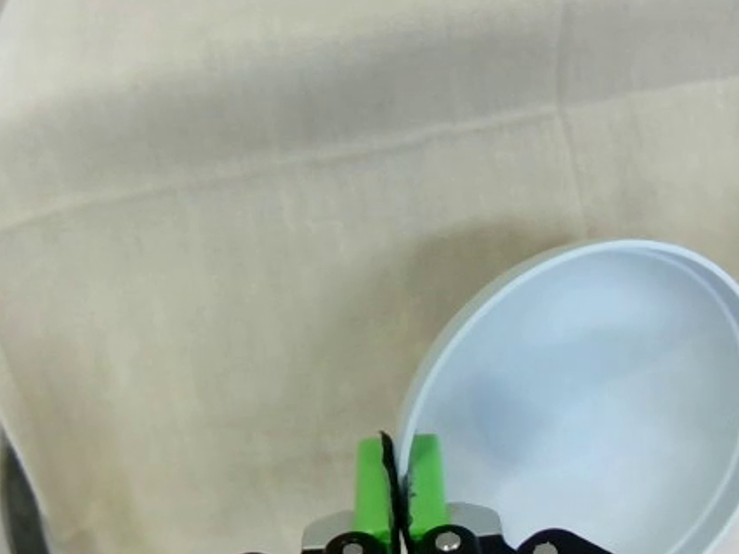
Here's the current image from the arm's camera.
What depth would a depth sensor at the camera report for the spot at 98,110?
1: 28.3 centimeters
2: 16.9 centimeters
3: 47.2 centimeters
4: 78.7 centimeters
2
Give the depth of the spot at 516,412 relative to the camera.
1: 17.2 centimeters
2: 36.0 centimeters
1
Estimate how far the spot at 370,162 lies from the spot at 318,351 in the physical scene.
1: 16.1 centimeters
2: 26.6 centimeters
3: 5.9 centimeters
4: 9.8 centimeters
3
